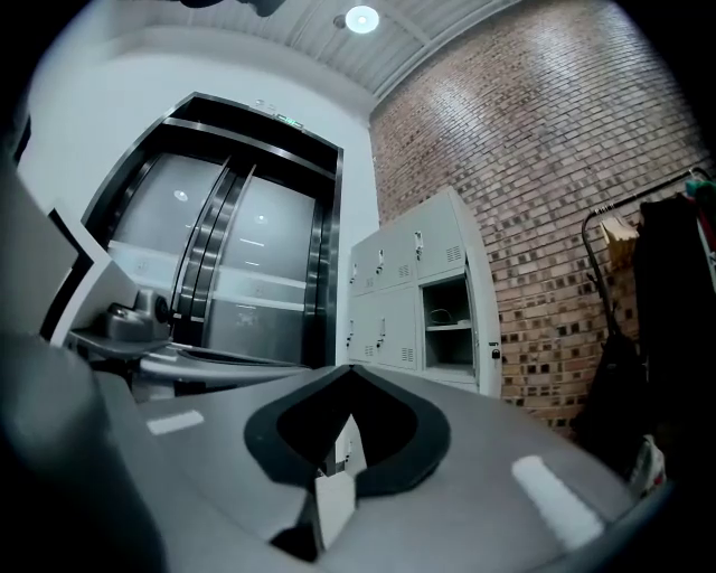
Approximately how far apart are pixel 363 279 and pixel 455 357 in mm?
806

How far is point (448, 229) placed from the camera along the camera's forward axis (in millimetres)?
742

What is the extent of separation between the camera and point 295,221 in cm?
143.1

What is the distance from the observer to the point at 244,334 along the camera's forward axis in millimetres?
1001

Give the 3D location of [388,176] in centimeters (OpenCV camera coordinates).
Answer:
(38.5, -131.1, 183.6)

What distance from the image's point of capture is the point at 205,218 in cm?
95.2

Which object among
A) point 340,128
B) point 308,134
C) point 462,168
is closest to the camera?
point 462,168

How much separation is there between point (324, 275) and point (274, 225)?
0.61 meters

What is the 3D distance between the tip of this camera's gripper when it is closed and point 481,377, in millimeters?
687

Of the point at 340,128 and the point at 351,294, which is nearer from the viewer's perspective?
the point at 351,294

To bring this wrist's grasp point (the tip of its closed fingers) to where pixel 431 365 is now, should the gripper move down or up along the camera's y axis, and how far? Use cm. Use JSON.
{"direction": "down", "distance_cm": 35.1}

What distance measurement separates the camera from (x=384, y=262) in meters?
1.06

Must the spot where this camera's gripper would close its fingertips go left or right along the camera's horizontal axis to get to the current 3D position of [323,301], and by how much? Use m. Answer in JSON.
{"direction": "left", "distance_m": 0.242}

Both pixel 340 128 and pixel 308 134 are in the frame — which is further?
pixel 340 128

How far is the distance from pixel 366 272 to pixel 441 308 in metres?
0.55

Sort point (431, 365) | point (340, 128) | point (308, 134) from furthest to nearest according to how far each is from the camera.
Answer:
point (340, 128), point (308, 134), point (431, 365)

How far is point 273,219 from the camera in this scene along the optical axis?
1308 millimetres

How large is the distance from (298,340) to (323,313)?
0.29 meters

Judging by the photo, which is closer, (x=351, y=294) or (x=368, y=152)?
(x=351, y=294)

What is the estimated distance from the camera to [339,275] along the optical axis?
1315 millimetres

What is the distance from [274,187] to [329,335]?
4.624ft

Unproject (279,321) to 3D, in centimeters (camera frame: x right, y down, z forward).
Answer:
(-57.2, 27.7, 116.2)

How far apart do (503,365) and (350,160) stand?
2.48 m

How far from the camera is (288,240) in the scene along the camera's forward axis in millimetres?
1347

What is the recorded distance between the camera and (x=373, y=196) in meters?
1.89

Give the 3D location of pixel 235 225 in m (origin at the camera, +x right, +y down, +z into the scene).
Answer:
(-0.943, -0.455, 1.110)

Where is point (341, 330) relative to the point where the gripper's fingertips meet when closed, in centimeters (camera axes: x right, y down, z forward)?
(-10.5, 28.8, 109.9)
